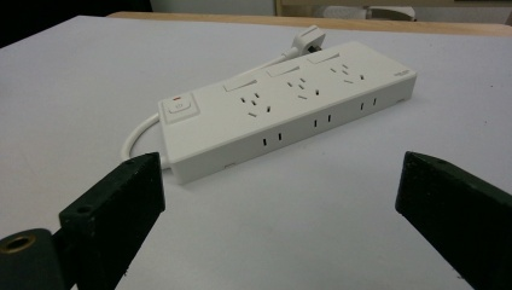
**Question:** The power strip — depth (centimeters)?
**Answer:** Relative to the camera, the power strip sits at a depth of 20.2 centimeters.

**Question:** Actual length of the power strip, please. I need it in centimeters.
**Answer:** Judging from the image, the power strip is about 20.8 centimeters long.

